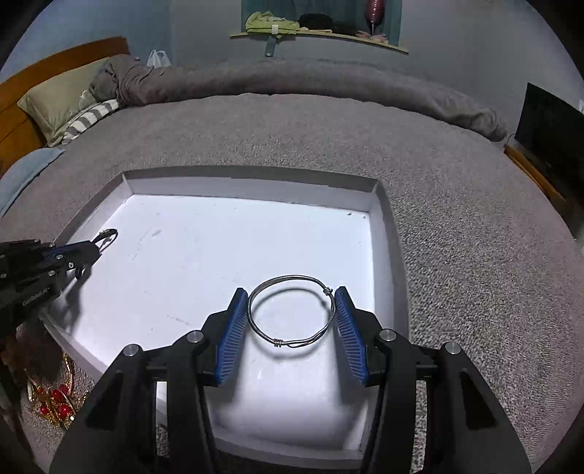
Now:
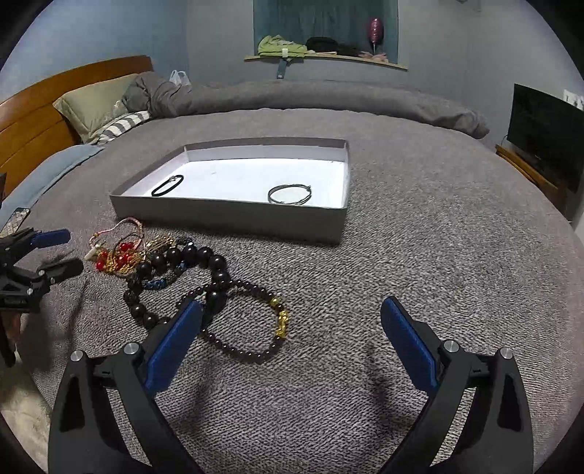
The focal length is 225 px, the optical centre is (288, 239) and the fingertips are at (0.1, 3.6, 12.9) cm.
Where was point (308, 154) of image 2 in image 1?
[310, 195]
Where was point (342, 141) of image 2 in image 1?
[369, 181]
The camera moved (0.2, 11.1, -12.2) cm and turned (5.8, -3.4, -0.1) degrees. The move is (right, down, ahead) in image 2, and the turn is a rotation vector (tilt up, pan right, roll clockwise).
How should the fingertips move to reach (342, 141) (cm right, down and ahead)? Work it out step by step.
In image 1: (369, 181)
Lens distortion: too large to triangulate
Depth ≈ 29.9 cm
Right of the camera ≈ 7.9 cm
Down from the camera ≈ -14.3 cm
Offset = (right, down, depth) − fingertips = (7.9, -14.3, 29.9) − (0.1, 3.6, 12.9) = (7.8, -17.9, 17.0) cm
Is that point where the fingertips would close? no
